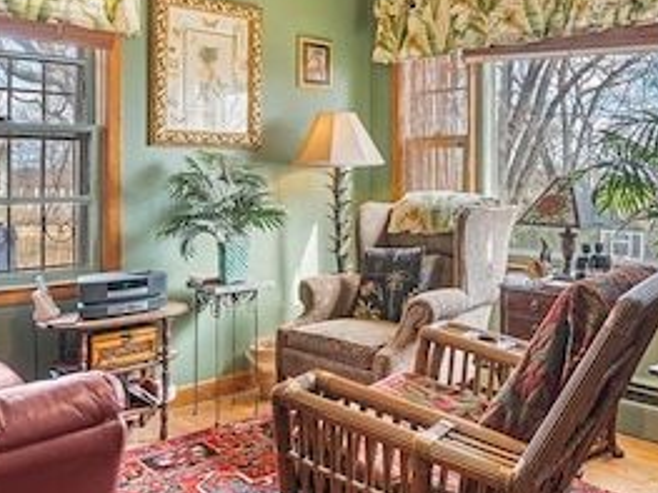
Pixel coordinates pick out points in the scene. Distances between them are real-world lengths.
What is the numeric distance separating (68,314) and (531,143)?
2479 millimetres

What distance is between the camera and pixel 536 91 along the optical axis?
3.74 metres

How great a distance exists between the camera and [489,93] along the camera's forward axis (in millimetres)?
3958

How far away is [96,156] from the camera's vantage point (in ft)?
12.4

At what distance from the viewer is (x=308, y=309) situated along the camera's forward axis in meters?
3.64

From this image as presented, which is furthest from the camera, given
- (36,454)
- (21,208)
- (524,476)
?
(21,208)

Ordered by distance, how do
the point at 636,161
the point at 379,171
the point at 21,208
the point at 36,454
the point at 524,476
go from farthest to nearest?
the point at 379,171 → the point at 21,208 → the point at 636,161 → the point at 36,454 → the point at 524,476

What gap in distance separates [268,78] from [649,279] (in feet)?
10.0

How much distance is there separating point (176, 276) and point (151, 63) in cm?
113

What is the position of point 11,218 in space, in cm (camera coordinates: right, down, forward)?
(-146, -16, 365)

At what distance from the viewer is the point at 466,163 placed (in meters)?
4.06

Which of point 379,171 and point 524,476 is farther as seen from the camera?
point 379,171

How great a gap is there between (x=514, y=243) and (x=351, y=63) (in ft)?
5.31

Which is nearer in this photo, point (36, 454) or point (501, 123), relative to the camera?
point (36, 454)

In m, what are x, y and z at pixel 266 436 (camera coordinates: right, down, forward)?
(-0.26, 0.87, 3.50)

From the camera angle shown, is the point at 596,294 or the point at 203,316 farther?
the point at 203,316

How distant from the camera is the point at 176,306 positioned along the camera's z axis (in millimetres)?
3601

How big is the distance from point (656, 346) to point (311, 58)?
260cm

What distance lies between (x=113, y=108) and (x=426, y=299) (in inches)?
73.3

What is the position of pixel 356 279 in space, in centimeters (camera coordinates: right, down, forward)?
(16, 16, 372)

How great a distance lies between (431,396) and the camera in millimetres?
2195

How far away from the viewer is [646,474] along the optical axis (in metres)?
2.83

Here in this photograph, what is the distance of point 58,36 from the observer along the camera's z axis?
140 inches
